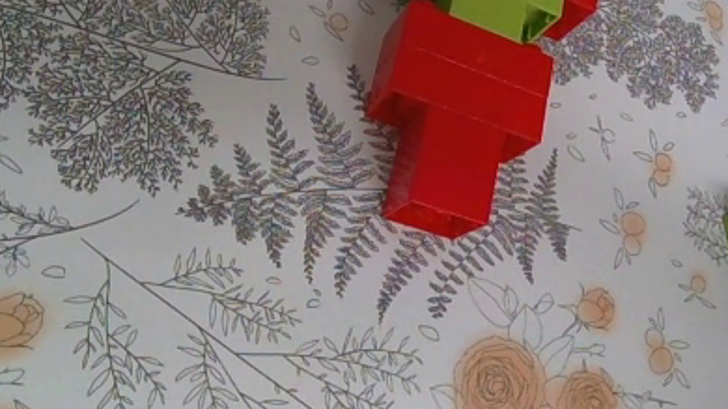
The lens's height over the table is 0.27m.
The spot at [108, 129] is 0.00m above the table.
